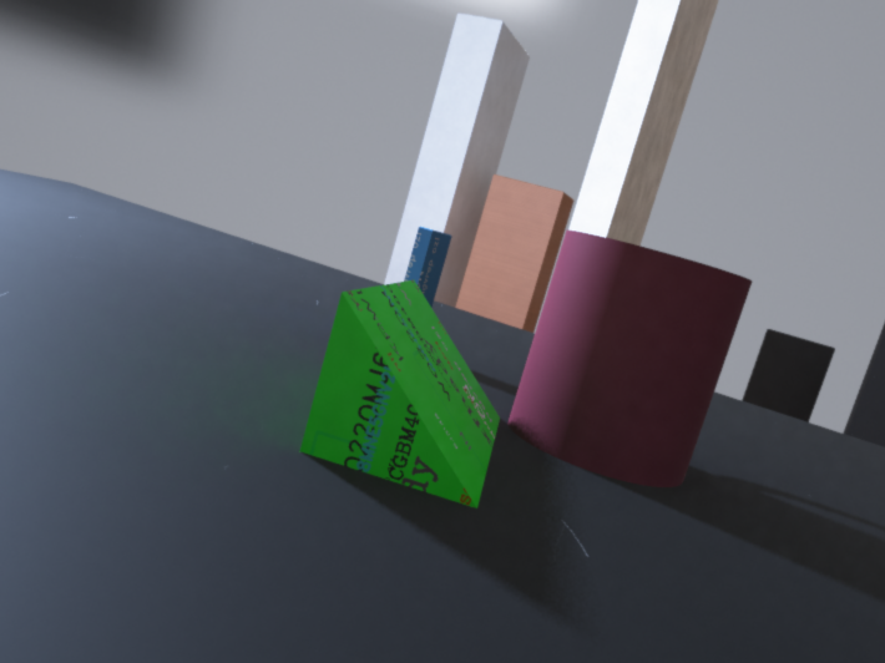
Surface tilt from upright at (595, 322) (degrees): 0°
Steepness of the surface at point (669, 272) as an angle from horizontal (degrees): 90°
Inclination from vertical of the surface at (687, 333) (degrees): 0°
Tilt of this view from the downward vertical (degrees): 82°
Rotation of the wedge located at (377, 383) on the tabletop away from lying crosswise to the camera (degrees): 82°
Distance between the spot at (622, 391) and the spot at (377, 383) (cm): 12.6 centimetres
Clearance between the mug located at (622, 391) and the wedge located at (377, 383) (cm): 0.5 centimetres
